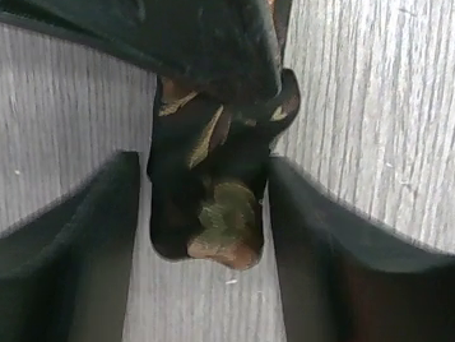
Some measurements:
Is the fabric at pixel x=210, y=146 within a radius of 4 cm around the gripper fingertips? yes
